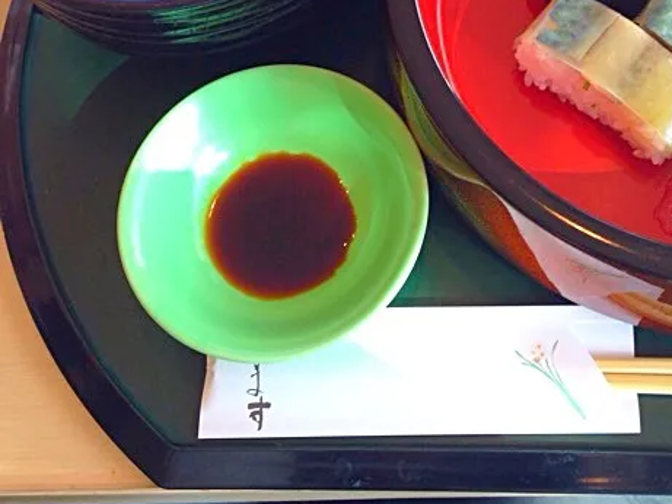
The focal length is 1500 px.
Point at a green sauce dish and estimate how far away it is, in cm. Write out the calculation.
Location: (271, 213)
Opposite edges: (134, 292), (408, 134)
Apparent size = √((408 − 134)² + (292 − 134)²) = 316 px
Actual size ≈ 9.5 cm
Distance from the camera = focal length × actual size ÷ apparent size = 1500 × 9.5 ÷ 316 = 45.1 cm
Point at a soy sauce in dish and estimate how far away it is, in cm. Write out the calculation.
Location: (280, 225)
Opposite edges: (220, 273), (338, 176)
Apparent size = √((338 − 220)² + (273 − 176)²) = 153 px
Actual size ≈ 4.6 cm
Distance from the camera = focal length × actual size ÷ apparent size = 1500 × 4.6 ÷ 153 = 45.1 cm
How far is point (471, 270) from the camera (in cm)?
45.0
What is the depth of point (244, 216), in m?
0.455
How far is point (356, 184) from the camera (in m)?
0.461
